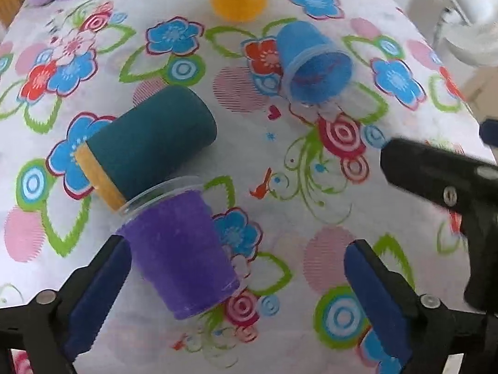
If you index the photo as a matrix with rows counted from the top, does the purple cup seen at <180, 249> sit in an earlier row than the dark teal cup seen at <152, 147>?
No
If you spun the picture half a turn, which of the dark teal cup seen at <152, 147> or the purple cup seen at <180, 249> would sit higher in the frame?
The purple cup
